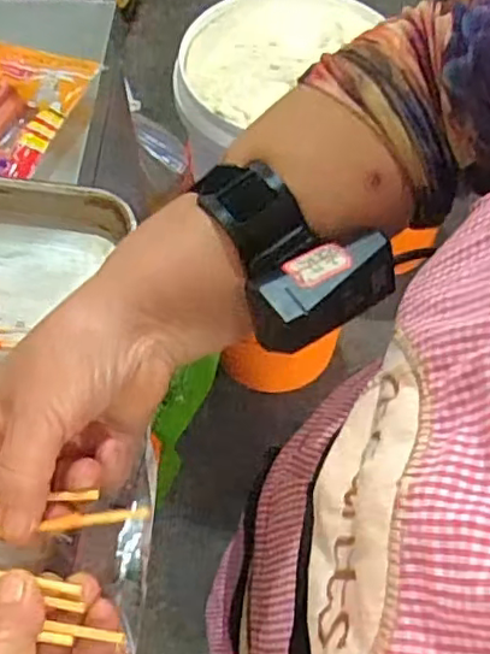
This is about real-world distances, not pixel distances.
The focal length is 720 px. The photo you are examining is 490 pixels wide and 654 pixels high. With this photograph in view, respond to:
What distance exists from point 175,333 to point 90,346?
0.129 ft

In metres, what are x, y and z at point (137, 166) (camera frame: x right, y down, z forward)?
(-0.205, -0.308, 1.371)

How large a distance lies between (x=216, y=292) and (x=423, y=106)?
0.425 ft

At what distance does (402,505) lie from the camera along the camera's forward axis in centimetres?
23.7

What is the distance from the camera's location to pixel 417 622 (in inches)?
8.93

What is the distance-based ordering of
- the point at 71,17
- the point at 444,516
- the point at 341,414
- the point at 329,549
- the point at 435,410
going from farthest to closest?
the point at 71,17 > the point at 341,414 > the point at 329,549 > the point at 435,410 > the point at 444,516

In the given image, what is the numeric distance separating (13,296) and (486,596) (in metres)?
0.323

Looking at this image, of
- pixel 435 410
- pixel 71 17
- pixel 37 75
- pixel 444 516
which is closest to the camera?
pixel 444 516

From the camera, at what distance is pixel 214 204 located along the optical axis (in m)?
0.325

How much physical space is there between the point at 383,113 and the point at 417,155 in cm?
2.5

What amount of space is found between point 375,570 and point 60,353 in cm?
14.9

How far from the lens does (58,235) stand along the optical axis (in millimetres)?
504

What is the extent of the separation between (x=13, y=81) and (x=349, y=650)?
0.684m

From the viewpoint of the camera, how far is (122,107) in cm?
126.9

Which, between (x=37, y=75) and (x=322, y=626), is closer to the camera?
(x=322, y=626)

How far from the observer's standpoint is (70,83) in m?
0.741

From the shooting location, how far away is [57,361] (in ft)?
0.972

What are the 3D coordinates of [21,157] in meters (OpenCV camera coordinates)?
(-0.214, -0.163, 0.685)

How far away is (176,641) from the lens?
1.237m

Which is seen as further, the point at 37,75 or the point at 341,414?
the point at 37,75

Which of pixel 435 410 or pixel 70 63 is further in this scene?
pixel 70 63

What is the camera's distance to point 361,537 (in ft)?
0.831

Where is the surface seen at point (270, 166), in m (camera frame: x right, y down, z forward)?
(0.012, -0.075, 0.333)
